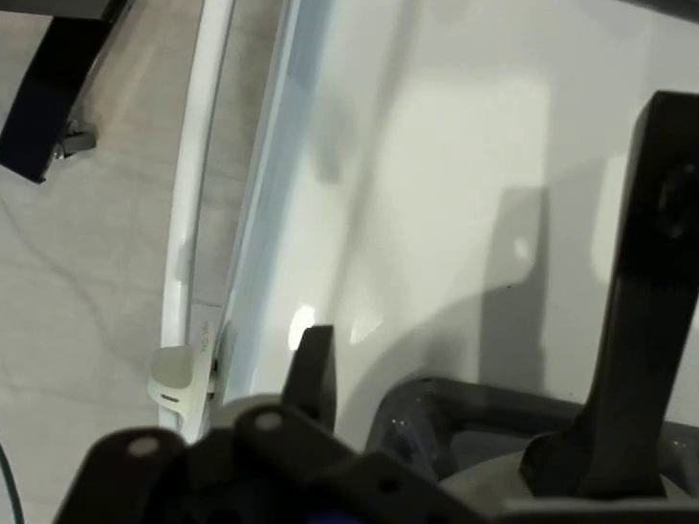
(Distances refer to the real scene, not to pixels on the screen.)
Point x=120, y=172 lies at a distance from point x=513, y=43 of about 1.049m.
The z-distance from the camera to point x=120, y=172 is 1.178m.
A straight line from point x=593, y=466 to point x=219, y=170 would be 1.058m long.
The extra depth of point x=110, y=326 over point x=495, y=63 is 1.039m.
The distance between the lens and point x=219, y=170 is 1.182m.
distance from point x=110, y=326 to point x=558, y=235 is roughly 1.139m
